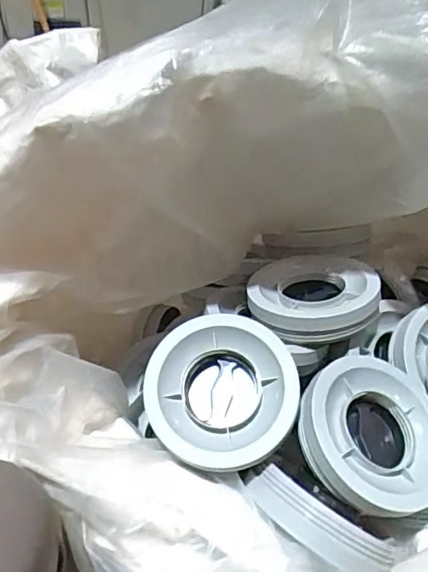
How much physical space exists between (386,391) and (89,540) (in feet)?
0.934

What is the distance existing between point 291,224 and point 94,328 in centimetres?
26.6

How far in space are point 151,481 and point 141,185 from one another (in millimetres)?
256

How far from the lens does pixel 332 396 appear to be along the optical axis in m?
0.473

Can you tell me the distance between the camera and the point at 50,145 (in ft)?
1.255

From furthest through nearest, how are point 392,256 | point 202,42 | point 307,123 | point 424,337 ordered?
1. point 392,256
2. point 424,337
3. point 307,123
4. point 202,42

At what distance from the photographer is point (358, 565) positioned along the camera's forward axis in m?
0.414

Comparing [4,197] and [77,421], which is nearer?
[4,197]

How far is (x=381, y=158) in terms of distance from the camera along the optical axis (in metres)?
0.472

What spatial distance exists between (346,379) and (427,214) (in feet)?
0.861

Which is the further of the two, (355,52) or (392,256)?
(392,256)

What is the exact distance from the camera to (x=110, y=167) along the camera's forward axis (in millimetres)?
417

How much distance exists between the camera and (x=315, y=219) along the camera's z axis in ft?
1.933

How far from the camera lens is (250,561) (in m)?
0.417

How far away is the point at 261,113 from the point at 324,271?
216 mm

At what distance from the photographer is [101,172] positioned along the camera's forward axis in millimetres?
422

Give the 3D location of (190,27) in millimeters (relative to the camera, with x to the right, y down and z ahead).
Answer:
(-17, -187, 378)

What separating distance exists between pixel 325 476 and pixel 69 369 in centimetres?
24.2

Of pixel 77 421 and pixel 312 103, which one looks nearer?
pixel 312 103

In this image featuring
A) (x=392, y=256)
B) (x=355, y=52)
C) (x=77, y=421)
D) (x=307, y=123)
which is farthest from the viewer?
(x=392, y=256)

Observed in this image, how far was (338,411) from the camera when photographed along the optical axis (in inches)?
18.59

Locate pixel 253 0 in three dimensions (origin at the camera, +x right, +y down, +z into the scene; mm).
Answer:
(30, -215, 393)

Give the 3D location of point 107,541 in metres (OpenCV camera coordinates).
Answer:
(-0.087, 0.208, 0.441)
